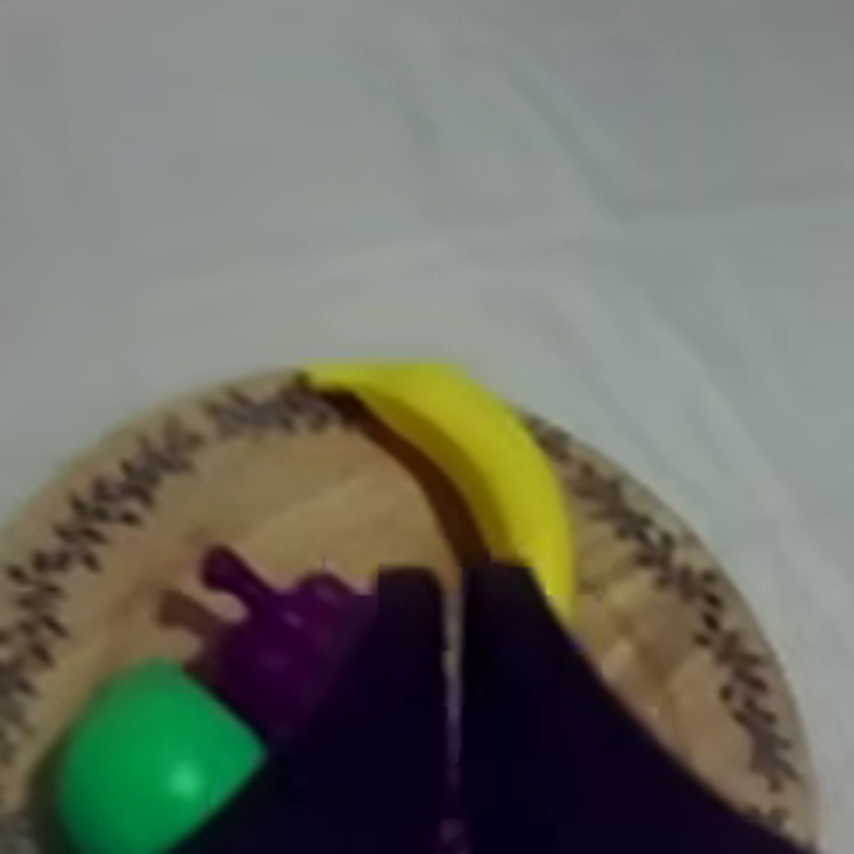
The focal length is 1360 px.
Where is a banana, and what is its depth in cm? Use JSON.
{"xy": [428, 404], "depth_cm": 53.4}
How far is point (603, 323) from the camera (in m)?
0.67
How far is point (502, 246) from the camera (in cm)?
67.9
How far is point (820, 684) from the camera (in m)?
0.55
